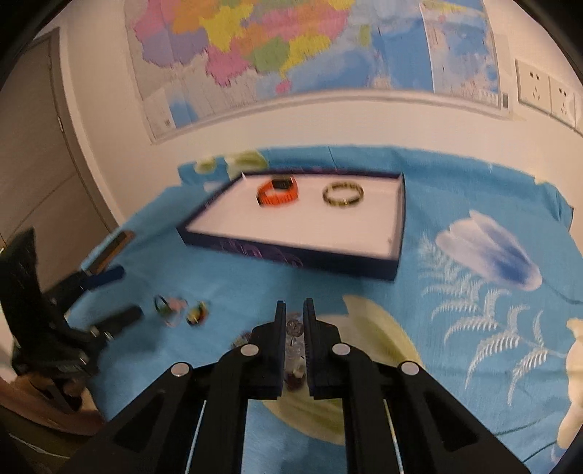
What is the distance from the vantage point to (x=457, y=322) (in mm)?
145

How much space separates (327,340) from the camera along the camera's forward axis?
88mm

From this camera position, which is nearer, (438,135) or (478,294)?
(478,294)

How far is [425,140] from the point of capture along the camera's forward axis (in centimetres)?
30.9

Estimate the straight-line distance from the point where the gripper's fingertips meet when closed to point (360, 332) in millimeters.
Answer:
71

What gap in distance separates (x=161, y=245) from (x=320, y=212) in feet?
0.86

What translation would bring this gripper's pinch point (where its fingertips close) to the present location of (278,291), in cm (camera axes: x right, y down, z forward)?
(-1.5, 0.1, 8.7)

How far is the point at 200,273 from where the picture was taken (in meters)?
0.26

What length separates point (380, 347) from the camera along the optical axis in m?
0.15

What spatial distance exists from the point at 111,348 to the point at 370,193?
0.42m

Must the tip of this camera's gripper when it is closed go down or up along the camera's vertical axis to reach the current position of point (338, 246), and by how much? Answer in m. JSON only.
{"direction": "up", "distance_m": 0.043}

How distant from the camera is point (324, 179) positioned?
34.9 centimetres

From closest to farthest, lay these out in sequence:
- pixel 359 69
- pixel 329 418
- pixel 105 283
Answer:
pixel 329 418
pixel 105 283
pixel 359 69

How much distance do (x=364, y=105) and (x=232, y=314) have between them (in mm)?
386

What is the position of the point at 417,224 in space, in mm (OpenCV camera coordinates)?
(154, -35, 245)

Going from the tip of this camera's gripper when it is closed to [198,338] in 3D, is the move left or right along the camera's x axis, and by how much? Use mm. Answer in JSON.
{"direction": "left", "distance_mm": 92}

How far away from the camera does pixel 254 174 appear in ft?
1.32

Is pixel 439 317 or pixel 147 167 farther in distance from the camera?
pixel 147 167

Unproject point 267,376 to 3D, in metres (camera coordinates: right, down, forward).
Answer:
(-0.009, 0.044, 0.071)

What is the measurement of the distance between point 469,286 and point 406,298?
0.07m

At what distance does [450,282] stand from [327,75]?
14.81 inches

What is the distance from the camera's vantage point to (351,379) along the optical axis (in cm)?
6.2

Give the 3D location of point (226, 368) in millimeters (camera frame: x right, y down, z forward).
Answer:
(-23, 40, 67)

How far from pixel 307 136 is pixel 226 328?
381mm

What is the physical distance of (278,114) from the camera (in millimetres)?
393

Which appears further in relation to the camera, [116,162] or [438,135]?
[116,162]

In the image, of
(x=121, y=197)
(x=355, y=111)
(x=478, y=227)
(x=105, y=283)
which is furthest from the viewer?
(x=121, y=197)
